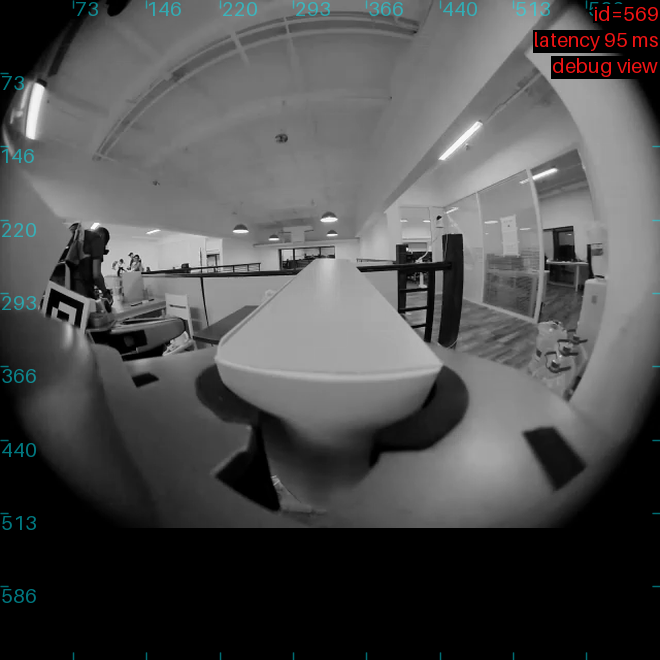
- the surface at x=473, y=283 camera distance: 2.79 m
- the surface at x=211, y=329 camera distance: 0.75 m
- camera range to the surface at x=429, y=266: 1.24 m
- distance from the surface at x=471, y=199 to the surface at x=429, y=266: 2.87 m
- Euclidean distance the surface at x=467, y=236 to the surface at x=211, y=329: 4.50 m
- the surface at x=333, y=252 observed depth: 7.74 m
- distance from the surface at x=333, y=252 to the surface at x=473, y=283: 5.93 m
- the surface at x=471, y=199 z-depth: 2.53 m
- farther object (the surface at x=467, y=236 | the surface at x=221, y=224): the surface at x=221, y=224
